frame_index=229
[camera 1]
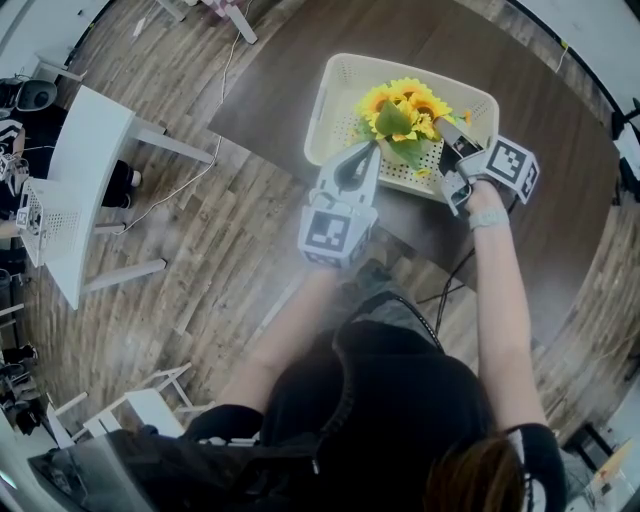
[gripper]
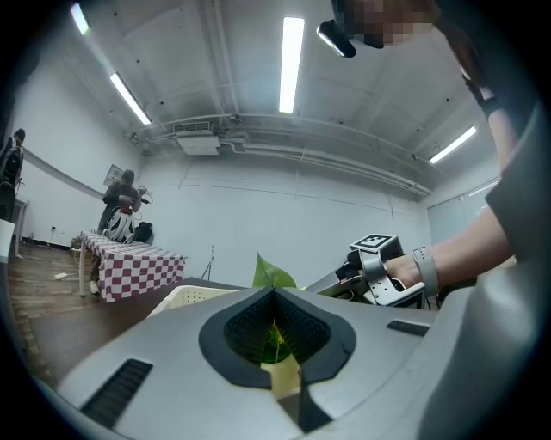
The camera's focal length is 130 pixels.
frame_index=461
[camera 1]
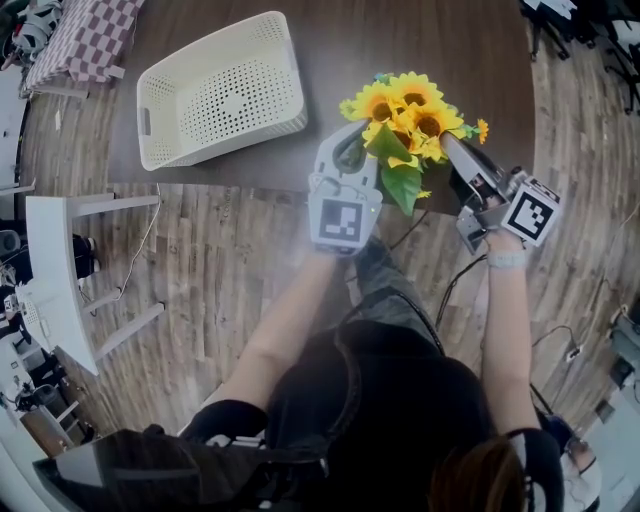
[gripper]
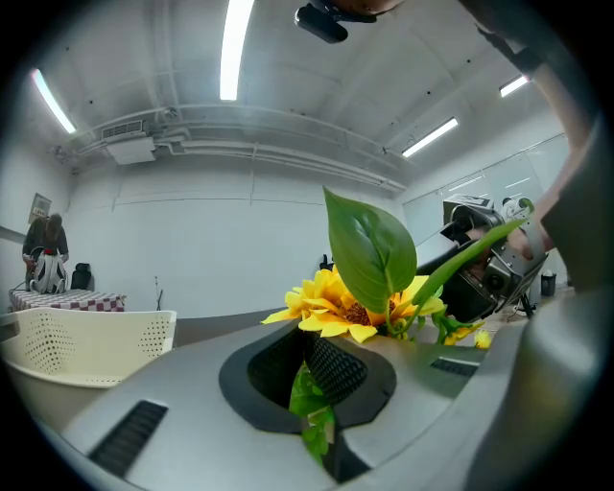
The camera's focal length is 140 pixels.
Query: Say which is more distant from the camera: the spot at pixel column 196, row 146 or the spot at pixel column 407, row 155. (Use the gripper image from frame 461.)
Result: the spot at pixel column 407, row 155
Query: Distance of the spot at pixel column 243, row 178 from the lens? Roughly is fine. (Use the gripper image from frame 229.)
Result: 2.6 metres
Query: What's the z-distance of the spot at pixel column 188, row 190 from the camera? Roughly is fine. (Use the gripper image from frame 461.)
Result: 1.8 metres
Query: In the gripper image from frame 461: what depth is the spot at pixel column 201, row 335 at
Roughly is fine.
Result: 0.4 metres
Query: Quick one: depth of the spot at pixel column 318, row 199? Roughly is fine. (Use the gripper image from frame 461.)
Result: 2.7 metres
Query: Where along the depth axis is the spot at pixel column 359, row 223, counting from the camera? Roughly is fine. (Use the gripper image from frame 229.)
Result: 2.4 metres
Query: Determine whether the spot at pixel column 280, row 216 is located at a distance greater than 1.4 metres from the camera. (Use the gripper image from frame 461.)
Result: yes
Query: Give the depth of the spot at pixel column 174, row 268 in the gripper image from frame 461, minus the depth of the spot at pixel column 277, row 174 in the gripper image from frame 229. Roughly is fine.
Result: -1.0 metres
